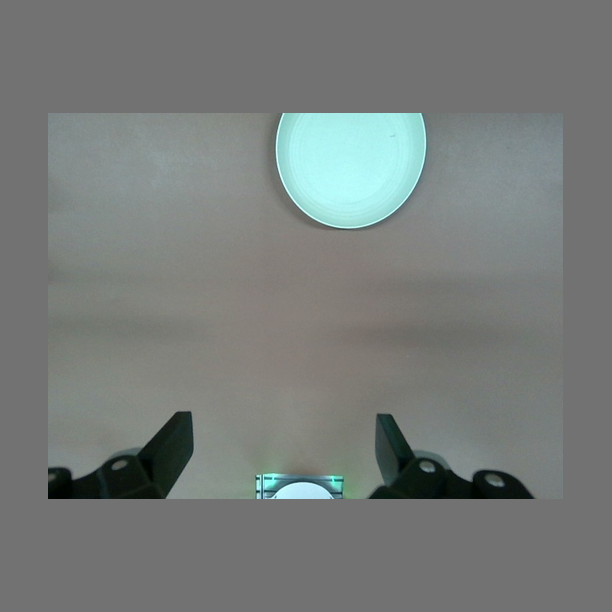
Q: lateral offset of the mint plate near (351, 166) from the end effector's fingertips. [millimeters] It's 83 mm to the right.
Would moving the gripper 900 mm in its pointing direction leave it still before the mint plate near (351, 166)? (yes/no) No
